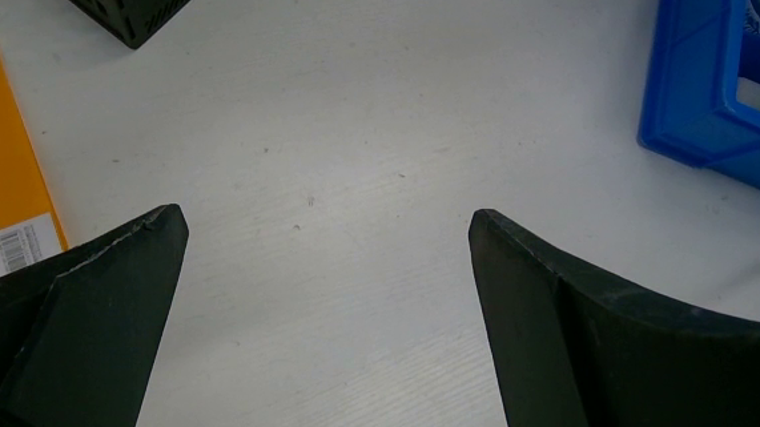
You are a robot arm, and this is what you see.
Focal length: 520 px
1. Sliding the camera sideways to centre the blue plastic bin at <695, 123>, which way should it move, left or right?
[A] left [B] right
[B] right
2. In a left-to-right scan of the image, is the blue plastic bin at <695, 123> met before or after the midpoint?
[A] before [B] after
[B] after
